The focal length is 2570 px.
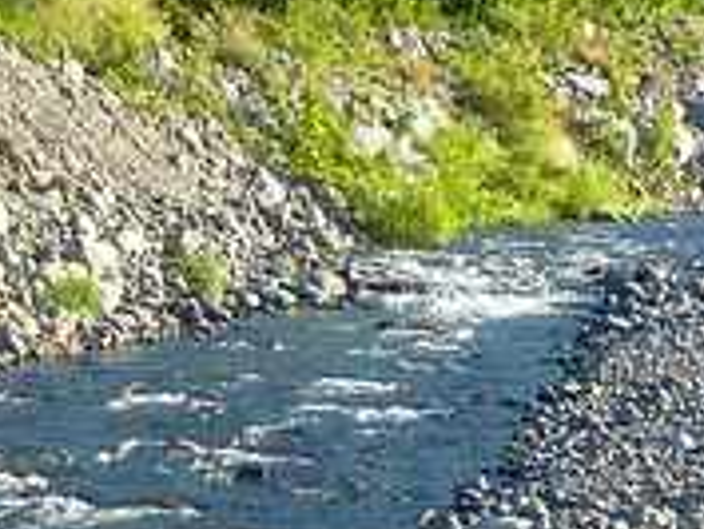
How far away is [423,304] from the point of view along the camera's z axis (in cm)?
2711

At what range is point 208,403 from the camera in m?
20.9

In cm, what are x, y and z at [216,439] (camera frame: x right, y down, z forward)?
(-103, 132, 1935)

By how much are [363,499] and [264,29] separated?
1903 centimetres

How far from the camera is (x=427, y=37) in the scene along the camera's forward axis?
40.0 metres

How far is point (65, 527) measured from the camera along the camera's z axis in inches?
639

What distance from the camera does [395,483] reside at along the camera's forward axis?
17998mm

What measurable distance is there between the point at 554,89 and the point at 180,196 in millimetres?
13253

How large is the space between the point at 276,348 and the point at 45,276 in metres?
2.31

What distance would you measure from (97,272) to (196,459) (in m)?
6.59

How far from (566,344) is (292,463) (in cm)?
664

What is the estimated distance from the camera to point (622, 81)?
140 feet

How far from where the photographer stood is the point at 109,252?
83.4ft

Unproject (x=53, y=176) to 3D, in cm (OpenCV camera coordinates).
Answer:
(-314, -92, 2689)

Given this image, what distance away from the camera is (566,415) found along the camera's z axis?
2026 cm

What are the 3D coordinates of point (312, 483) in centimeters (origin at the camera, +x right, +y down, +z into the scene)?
(-29, 152, 1790)

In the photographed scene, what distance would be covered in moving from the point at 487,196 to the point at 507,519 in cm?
1962

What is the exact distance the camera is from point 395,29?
39.4m
